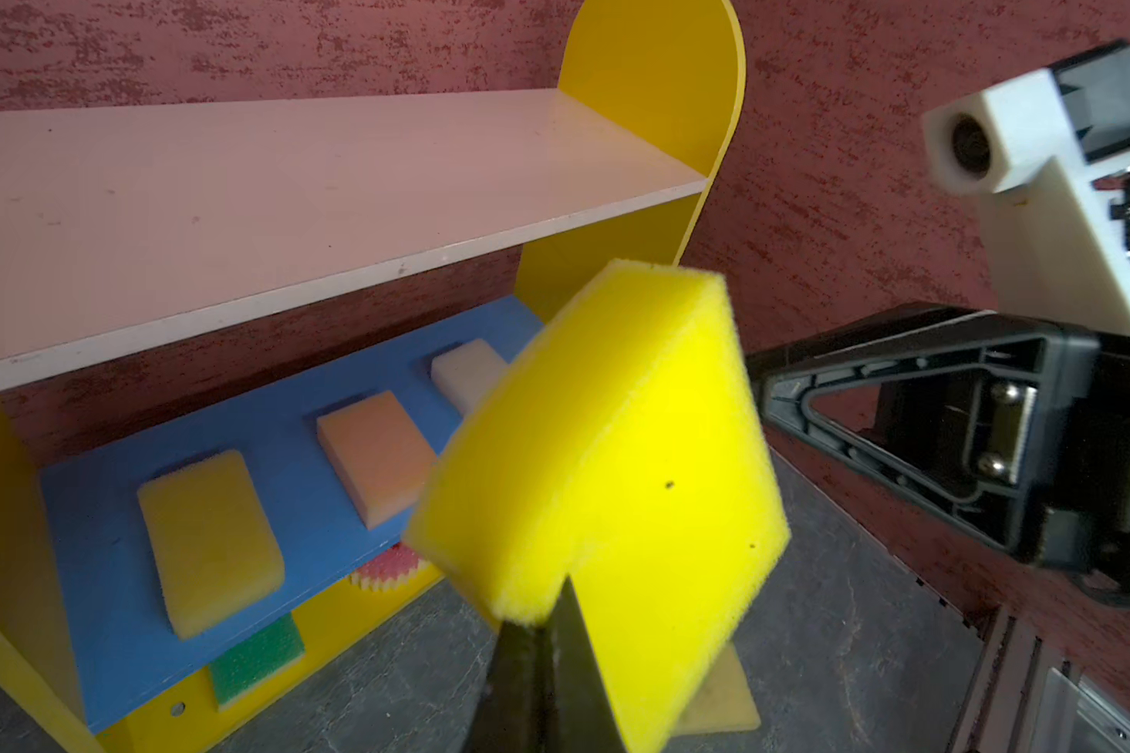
Which side of the image should the green-topped sponge at (272, 650) move toward to become horizontally centred?
Answer:
right
In the image, is the yellow bottom board at (159, 737) up or down from the yellow sponge at (220, 566)?
Answer:
down
Express, in the camera's frame, the shift needed to bring the green-topped sponge at (272, 650) to the location of the yellow bottom board at (159, 737): left/right, up/down, forward/back. [millimeters]
Answer:
left: 68, then down: 39, then back: 41
